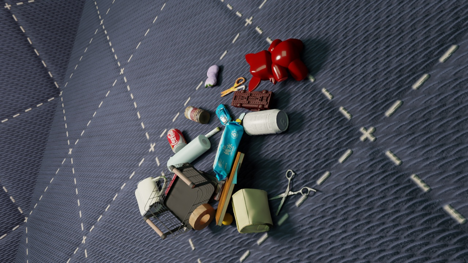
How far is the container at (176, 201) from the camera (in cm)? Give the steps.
Edges: (135, 191), (215, 191)
True span ≈ 28.2 cm
Apparent span = 215 - 135 = 80 px
Focal length ≈ 340 px
Depth = focal length * true span / apparent span = 340 * 28.2 / 80 = 119.8 cm
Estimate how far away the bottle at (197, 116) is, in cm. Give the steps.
Edges: (184, 110), (209, 119)
True span ≈ 10.7 cm
Apparent span = sqrt((209 - 184)^2 + (119 - 110)^2) = 27 px
Depth = focal length * true span / apparent span = 340 * 10.7 / 27 = 134.7 cm
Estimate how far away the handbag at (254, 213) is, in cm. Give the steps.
Edges: (251, 188), (251, 233)
True span ≈ 13.2 cm
Apparent span = 233 - 188 = 45 px
Depth = focal length * true span / apparent span = 340 * 13.2 / 45 = 99.7 cm
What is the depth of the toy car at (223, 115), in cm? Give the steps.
Edges: (218, 105), (228, 123)
True span ≈ 7.7 cm
Apparent span = sqrt((228 - 218)^2 + (123 - 105)^2) = 21 px
Depth = focal length * true span / apparent span = 340 * 7.7 / 21 = 124.7 cm
